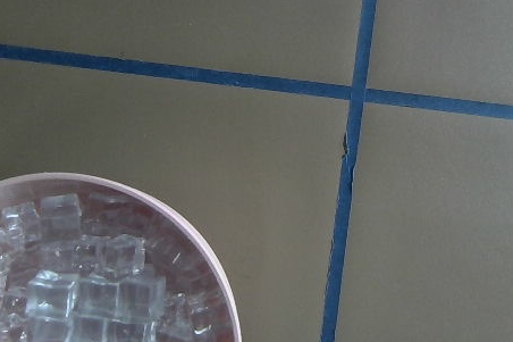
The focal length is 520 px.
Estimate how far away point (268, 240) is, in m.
0.377
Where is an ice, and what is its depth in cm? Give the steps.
Pixel: (50, 290)
Endpoints: (27, 293), (74, 295)
Size in pixels = √((74 − 27)² + (295 − 293)²) = 47 px
True size ≈ 2.9 cm
Depth = focal length × true size / size in pixels = 520 × 2.9 / 47 = 32.1 cm
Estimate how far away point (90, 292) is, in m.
0.319
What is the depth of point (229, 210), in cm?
37.8
